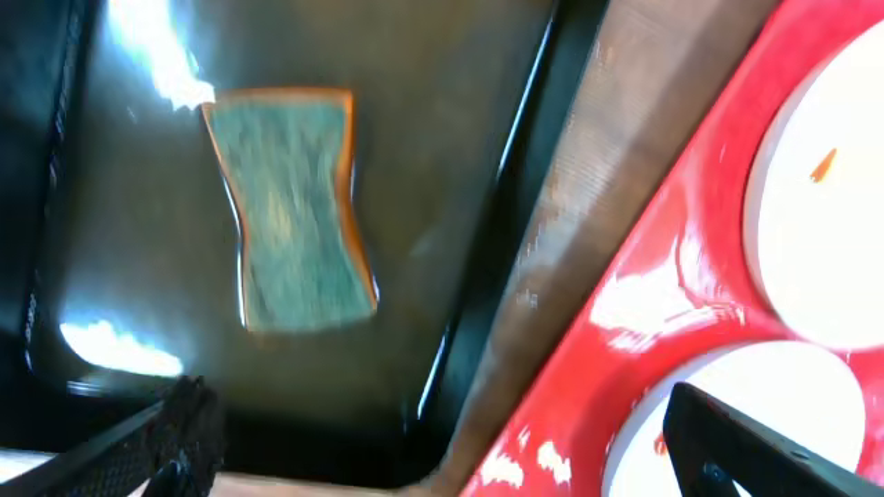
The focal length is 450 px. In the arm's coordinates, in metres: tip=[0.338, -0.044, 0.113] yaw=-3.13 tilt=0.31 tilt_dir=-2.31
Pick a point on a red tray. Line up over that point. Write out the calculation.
Red tray: at (680, 261)
Going straight down, the gripper lands at: (388, 260)
Gap right in the picture: about 0.161 m
Gap up in the picture: about -0.009 m
Picture right, in the arm's axes = (cos(yaw), sin(yaw)) = (cos(-3.13), sin(-3.13)) = (-1.000, -0.012)
Picture up, in the arm's axes = (-sin(yaw), cos(yaw)) = (0.012, -1.000)
Move = gap right * picture right + gap up * picture up = 0.161 * (-1.000, -0.012) + (-0.009) * (0.012, -1.000) = (-0.161, 0.007) m
Goal = tip + move = (0.338, -0.044) + (-0.161, 0.007) = (0.177, -0.037) m
Distance to move = sqrt((-0.161)^2 + 0.007^2) = 0.161 m
Already lined up (within 0.02 m)? 0.161 >= 0.02, so no
